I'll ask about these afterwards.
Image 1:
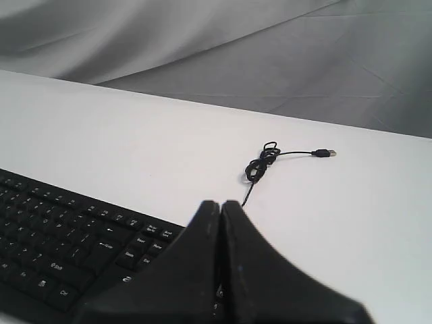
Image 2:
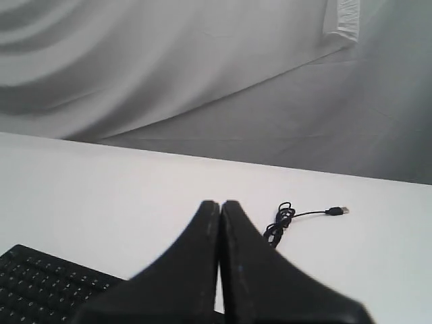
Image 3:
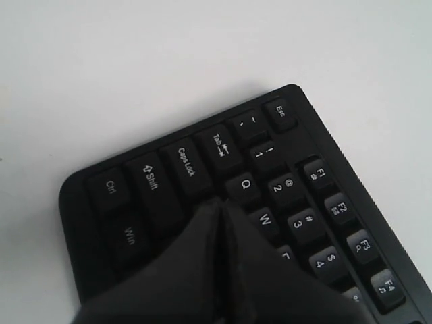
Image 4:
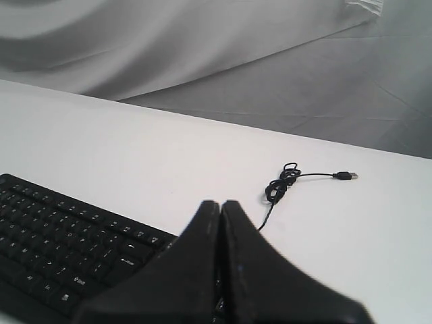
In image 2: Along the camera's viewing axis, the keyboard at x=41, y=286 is 42.7 cm out.
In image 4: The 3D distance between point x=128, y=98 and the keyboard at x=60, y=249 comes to 86.3 cm.
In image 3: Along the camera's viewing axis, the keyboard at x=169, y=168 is 16.4 cm out.
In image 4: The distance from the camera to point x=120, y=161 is 55.7 cm.
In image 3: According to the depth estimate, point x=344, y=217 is 15.8 cm from the camera.
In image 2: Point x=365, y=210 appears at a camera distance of 55.3 cm.
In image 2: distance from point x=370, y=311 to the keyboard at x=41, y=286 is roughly 40.3 cm
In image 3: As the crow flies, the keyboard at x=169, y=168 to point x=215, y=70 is 7.7 cm.
